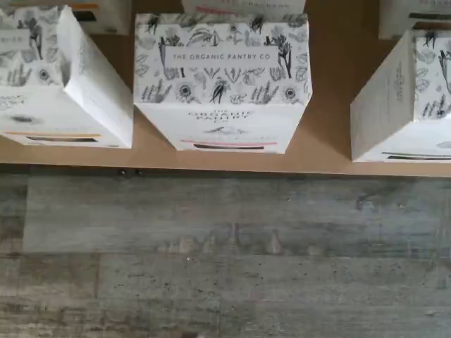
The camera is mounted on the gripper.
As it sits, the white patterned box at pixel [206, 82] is 7.4 inches tall.
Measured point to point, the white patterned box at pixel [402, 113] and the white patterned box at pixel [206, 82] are 5.4 inches apart.
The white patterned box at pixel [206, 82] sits 11.3 inches from the camera.
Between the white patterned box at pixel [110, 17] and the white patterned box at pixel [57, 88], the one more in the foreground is the white patterned box at pixel [57, 88].
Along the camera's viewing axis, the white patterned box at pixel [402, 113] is 11.7 inches out.
